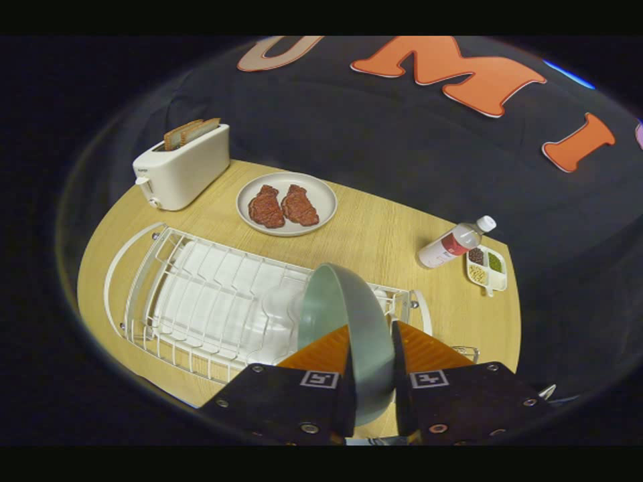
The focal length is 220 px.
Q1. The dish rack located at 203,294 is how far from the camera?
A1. About 12.7 inches.

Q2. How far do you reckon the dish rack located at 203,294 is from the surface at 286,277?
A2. The distance is about 6.0 inches.

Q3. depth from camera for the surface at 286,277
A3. It's 14.3 inches away.

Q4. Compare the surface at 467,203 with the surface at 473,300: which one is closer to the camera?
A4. The surface at 473,300 is nearer the lens.

